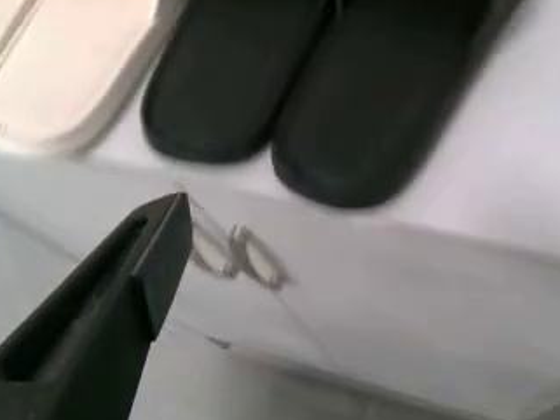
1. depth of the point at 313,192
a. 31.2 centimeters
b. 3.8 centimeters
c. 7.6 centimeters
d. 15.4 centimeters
a
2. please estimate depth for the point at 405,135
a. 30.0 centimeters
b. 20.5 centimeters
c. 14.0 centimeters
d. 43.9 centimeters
a
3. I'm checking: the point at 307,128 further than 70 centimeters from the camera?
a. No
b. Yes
a
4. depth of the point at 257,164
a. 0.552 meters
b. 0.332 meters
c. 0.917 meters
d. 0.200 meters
b
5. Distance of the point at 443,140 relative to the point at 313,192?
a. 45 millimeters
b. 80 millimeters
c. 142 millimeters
b
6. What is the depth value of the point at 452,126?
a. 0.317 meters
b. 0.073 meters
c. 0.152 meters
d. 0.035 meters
a
